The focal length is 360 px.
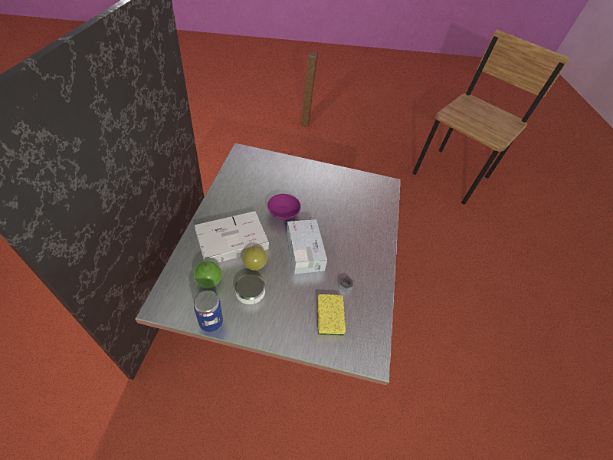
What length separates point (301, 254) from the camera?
1.077 metres

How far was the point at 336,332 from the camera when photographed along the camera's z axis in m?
0.974

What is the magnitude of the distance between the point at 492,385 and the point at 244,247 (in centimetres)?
130.7

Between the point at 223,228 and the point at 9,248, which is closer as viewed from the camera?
the point at 223,228

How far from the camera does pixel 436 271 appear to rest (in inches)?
77.44

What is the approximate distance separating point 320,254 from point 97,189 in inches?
25.49

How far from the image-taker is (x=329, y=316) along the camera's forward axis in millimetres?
995

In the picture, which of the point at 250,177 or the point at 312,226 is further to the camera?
the point at 250,177

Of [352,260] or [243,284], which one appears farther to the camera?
[352,260]

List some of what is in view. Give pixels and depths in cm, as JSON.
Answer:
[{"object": "jar", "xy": [208, 310], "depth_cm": 87.1}, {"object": "box", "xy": [306, 246], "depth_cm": 109.7}, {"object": "nut", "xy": [344, 287], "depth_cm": 106.6}, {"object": "bowl", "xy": [283, 206], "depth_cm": 127.0}]

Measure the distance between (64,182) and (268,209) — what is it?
1.883 feet

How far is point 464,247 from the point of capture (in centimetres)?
210.2

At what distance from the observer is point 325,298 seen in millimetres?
1029

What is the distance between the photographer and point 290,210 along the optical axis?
4.140 ft

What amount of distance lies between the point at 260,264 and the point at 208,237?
0.192 metres

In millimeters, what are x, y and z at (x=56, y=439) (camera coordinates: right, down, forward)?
(-914, 766, 1305)

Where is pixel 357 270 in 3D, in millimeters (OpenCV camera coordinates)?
(162, 128, 1135)

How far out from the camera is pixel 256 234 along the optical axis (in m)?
1.136
